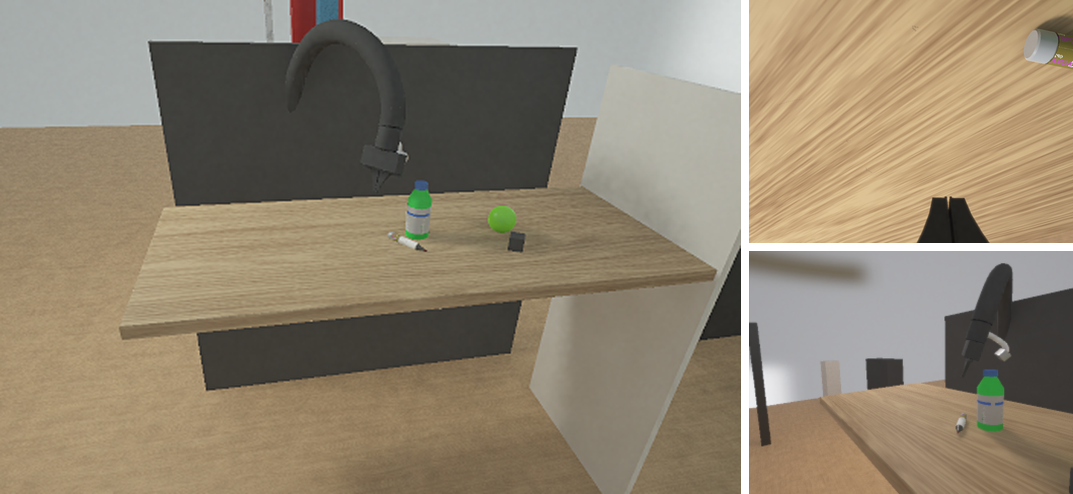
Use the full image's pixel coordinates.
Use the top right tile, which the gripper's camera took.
1. Give me the depth of the surface at column 798, row 198. Answer in centimetres.
33.0
2. What's the length of the vector from the surface at column 798, row 198 to the surface at column 791, row 216? Answer in centimetres.
5.2
3. How far does the camera sit from the surface at column 799, row 190? Answer in centimetres.
31.7
4. Depth of the surface at column 901, row 85 from the viewer? Answer in centimetres.
20.1
5. which is nearer, the surface at column 791, row 216 or the surface at column 899, row 180
surface at column 899, row 180
6. For this image, determine the depth of the surface at column 1032, row 44. Answer in centimetres.
16.0
7. What's the distance from my viewpoint to the surface at column 1000, row 158? Answer in centimetres.
25.3
